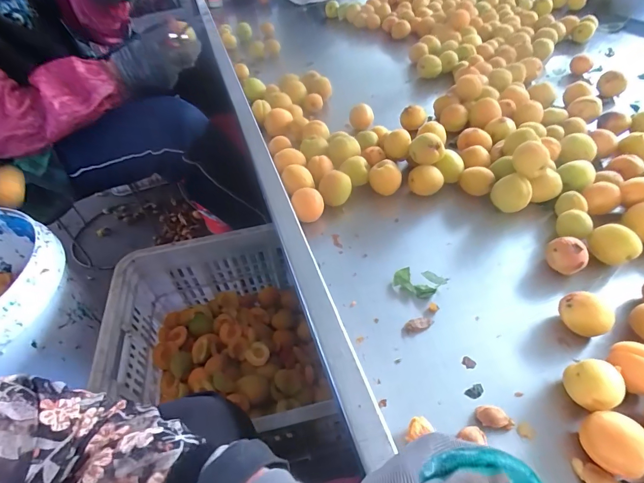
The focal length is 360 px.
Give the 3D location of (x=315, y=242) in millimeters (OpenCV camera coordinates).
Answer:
(-8, 2, 459)

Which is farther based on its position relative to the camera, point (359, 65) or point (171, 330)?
point (359, 65)

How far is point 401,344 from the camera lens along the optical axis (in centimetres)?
36.2

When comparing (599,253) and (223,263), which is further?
(223,263)

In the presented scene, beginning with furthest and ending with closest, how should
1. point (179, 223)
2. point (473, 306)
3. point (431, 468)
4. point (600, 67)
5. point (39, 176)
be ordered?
point (179, 223)
point (600, 67)
point (39, 176)
point (473, 306)
point (431, 468)

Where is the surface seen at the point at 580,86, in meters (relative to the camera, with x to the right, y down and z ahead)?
(0.433, -0.260, 0.600)

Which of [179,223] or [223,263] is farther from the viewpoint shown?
[179,223]

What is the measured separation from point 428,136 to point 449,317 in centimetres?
23.7

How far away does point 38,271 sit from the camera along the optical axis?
543 millimetres

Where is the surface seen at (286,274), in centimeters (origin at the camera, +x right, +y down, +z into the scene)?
(-7.6, 7.2, 77.3)

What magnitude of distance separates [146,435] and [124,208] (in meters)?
1.047

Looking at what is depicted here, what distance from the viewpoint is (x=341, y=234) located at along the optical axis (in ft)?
1.504

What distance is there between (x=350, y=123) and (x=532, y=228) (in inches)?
13.36

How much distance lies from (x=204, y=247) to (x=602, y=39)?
3.250ft

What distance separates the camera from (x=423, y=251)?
444mm

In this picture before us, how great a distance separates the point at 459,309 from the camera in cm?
38.0

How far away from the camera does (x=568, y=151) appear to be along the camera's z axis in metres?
0.516

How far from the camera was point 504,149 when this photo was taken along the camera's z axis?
52.2cm

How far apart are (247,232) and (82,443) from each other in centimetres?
46.2

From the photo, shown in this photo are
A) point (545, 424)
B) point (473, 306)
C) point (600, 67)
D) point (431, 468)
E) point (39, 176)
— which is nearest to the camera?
point (431, 468)

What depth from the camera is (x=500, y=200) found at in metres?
0.468

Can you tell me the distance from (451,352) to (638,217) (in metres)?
0.286

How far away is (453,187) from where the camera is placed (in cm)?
50.6
